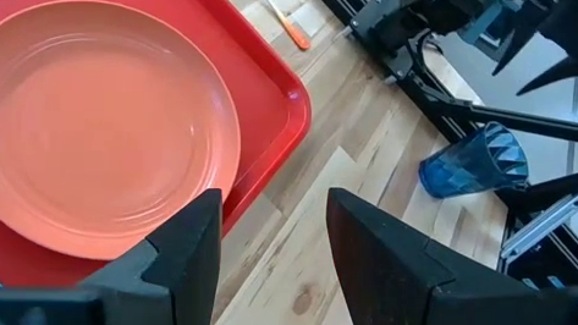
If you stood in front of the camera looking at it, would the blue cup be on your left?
yes
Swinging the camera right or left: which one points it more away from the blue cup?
left
